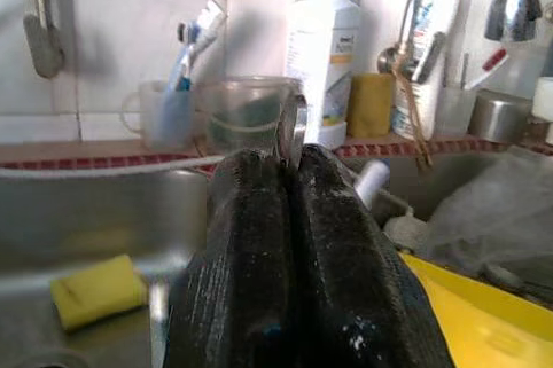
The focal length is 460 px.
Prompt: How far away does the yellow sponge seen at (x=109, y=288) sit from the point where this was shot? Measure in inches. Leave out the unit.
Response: 20.8

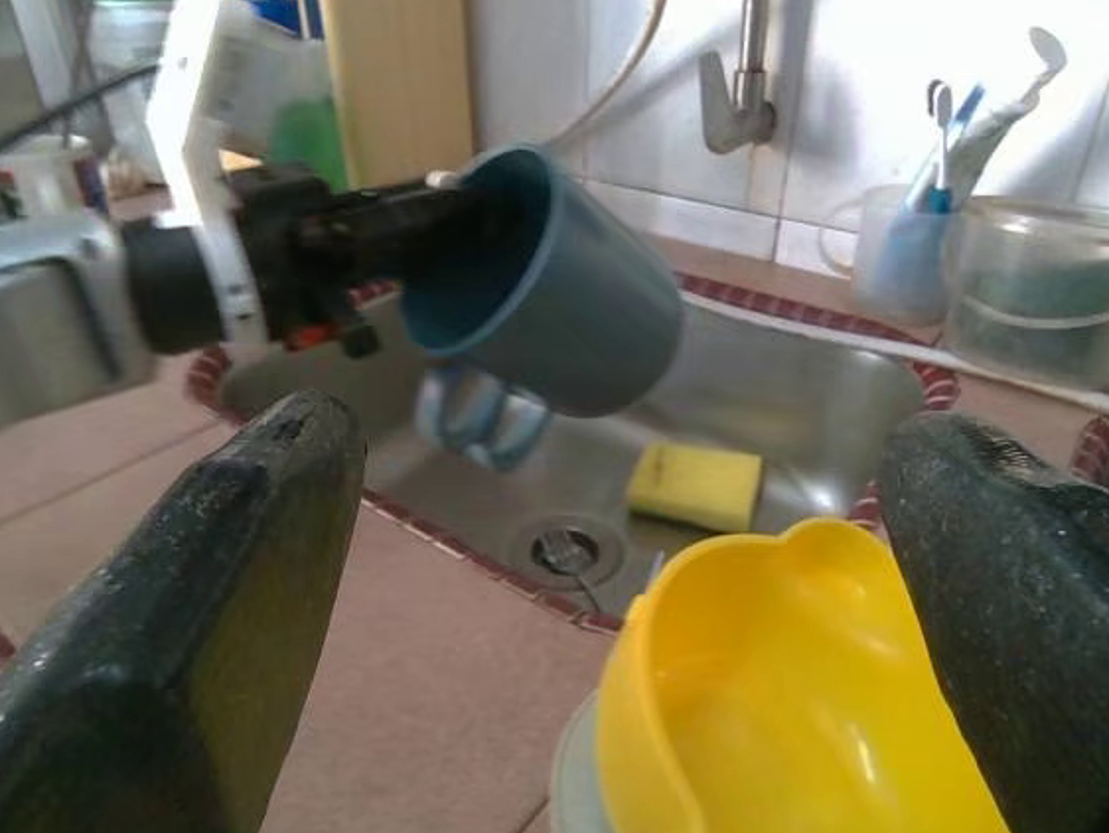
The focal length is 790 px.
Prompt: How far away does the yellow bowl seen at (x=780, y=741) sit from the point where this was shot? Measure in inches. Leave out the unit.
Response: 8.4

